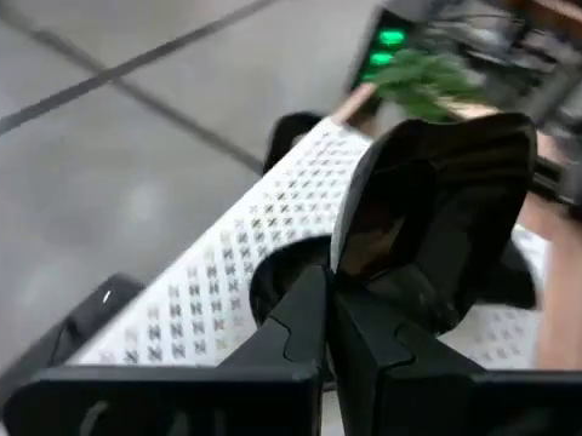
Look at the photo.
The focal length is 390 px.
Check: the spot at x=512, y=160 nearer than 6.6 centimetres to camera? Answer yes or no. No
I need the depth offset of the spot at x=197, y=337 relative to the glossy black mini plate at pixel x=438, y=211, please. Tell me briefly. Roughly 7.8 centimetres farther from the camera.
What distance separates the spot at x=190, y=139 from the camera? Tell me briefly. It's roughly 177.7 centimetres from the lens.
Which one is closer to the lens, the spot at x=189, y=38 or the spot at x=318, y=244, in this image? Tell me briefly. That's the spot at x=318, y=244.
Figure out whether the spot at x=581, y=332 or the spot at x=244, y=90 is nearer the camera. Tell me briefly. That's the spot at x=581, y=332.
